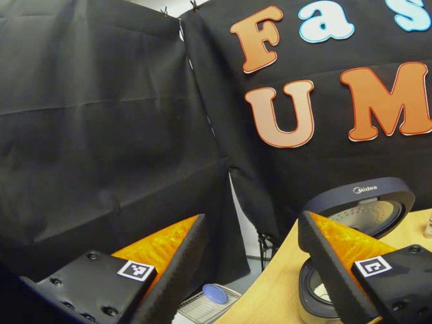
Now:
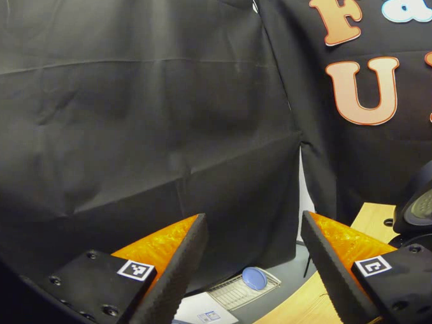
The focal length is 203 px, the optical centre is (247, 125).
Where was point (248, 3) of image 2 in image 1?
[174, 31]
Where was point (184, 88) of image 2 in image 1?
[105, 129]
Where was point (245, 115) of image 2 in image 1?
[166, 147]
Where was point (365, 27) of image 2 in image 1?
[281, 50]
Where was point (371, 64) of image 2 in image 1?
[286, 88]
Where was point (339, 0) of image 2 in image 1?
[258, 24]
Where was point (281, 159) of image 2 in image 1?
[210, 186]
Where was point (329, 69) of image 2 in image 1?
[247, 96]
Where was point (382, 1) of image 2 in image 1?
[301, 21]
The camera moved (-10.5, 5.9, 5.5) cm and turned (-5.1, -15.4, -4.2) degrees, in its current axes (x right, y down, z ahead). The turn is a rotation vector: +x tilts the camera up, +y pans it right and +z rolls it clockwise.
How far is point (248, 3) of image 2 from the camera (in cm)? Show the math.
Same point in image 1: (174, 31)
Lens distortion: too large to triangulate
Depth ≈ 95.4 cm
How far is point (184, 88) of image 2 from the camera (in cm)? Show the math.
Same point in image 1: (105, 129)
Lens distortion: too large to triangulate
Depth ≈ 58.4 cm
